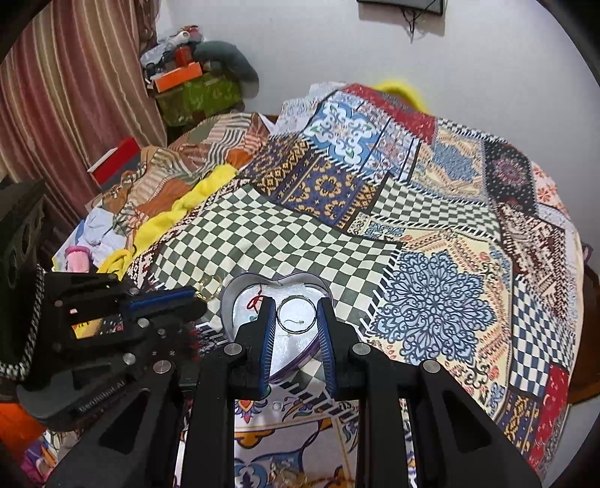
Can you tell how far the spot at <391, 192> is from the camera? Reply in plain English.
The picture puts the spot at <391, 192> at a depth of 35.0 cm.
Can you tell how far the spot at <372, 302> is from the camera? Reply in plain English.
The picture puts the spot at <372, 302> at a depth of 20.6 cm.
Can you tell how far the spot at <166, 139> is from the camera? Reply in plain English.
The picture puts the spot at <166, 139> at a depth of 139.6 cm.
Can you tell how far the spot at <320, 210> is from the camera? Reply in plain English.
The picture puts the spot at <320, 210> at a depth of 32.9 cm.
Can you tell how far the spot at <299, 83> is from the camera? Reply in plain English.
The picture puts the spot at <299, 83> at a depth of 114.5 cm.
